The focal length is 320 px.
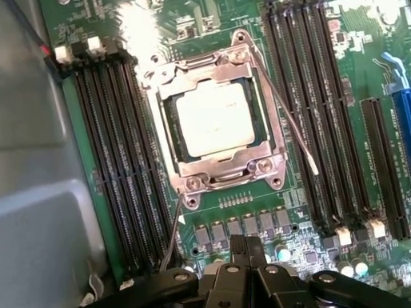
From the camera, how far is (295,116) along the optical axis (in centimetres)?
19.2

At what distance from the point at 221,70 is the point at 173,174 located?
71 millimetres

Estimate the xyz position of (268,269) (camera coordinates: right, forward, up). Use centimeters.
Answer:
(2.2, 10.8, -4.0)

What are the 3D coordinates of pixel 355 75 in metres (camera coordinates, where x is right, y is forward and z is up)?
(0.094, 0.191, 0.049)

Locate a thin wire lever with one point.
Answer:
[298,135]

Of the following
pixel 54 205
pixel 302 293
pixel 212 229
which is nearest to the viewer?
pixel 302 293

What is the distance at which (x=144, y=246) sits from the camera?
205mm

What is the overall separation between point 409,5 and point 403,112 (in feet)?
0.221

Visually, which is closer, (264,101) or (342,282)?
(342,282)

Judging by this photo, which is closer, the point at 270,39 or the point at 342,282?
the point at 342,282

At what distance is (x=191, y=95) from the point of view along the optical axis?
0.629 feet

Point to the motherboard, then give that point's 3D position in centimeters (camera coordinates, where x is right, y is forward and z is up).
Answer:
(150,2), at (-3.4, 19.8, 9.5)

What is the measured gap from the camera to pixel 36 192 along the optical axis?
161mm

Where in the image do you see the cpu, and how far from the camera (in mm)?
(215, 118), 191 mm

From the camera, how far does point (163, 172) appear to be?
0.670ft

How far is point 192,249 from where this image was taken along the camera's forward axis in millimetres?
206

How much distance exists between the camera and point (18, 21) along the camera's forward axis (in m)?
0.181

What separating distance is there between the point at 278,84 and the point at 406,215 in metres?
0.117

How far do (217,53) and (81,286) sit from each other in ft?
0.518

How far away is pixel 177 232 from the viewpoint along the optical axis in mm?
206
